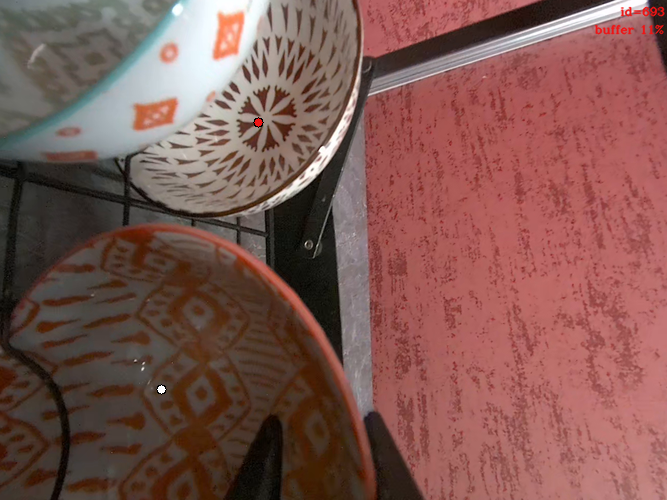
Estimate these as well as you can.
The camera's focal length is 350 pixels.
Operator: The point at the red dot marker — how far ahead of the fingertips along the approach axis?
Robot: 12.3 centimeters
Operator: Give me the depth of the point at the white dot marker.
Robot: 12.8 centimeters
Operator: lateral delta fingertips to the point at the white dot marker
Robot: Left: 5.6 centimeters
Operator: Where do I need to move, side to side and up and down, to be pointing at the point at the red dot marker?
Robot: Left: 2.9 centimeters; up: 5.6 centimeters
